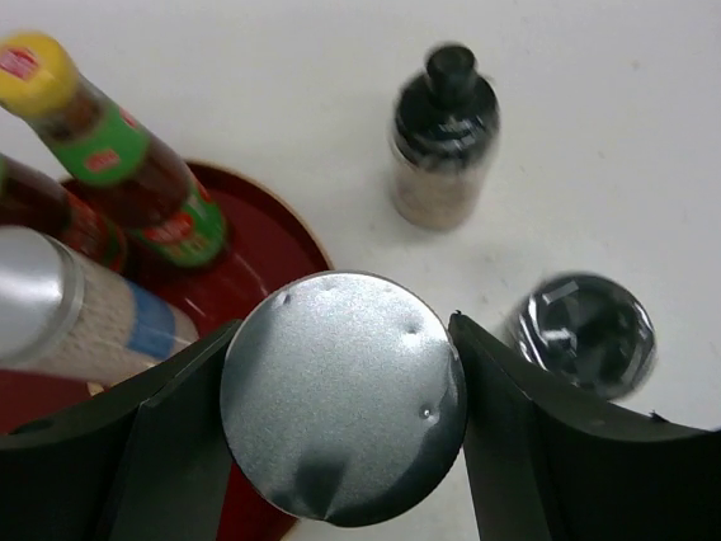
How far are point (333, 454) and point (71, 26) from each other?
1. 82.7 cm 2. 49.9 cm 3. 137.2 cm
2.
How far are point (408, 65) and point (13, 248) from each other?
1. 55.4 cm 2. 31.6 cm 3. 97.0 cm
2.
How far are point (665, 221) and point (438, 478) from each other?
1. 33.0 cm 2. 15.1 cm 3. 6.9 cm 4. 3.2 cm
1.
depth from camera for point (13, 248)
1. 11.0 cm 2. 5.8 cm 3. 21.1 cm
3.
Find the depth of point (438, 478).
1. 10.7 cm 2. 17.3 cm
1.
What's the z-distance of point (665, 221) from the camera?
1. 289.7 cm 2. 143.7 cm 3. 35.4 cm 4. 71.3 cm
3.
